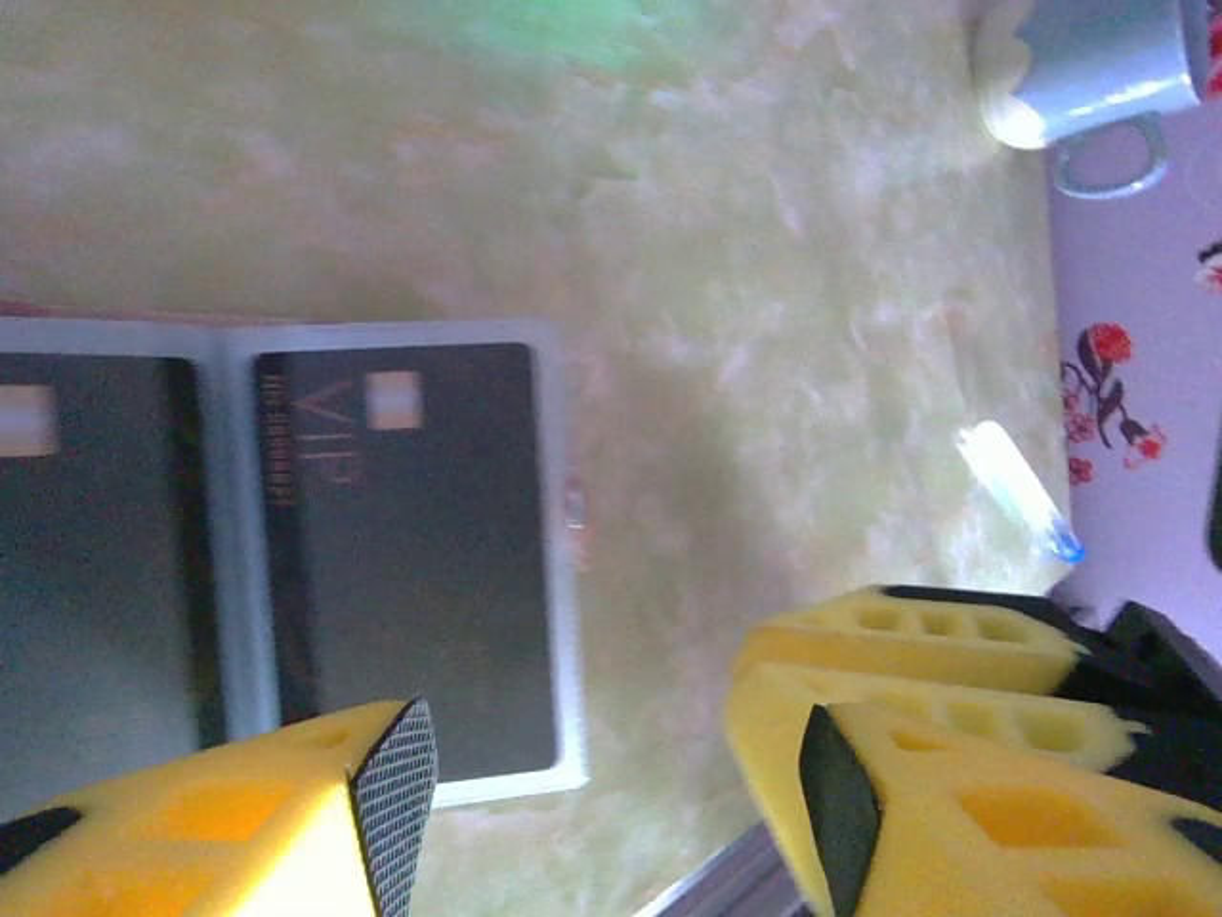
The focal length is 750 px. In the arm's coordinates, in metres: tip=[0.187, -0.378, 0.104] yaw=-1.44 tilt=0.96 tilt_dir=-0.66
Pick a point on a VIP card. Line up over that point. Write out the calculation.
VIP card: at (413, 556)
Where the gripper would land: (368, 636)
Gap right in the picture ≈ 0.006 m
Gap up in the picture ≈ 0.015 m
Picture right, in the arm's axes = (cos(yaw), sin(yaw)) = (cos(-1.44), sin(-1.44)) = (0.130, -0.991)
Picture up, in the arm's axes = (-sin(yaw), cos(yaw)) = (0.991, 0.130)
Move = gap right * picture right + gap up * picture up = 0.006 * (0.130, -0.991) + 0.015 * (0.991, 0.130) = (0.016, -0.004) m
New position = tip + move = (0.187, -0.378) + (0.016, -0.004) = (0.203, -0.382) m
Distance to move = sqrt(0.016^2 + (-0.004)^2) = 0.016 m
Lined up before the move (within 0.02 m)? 0.016 < 0.02, so yes
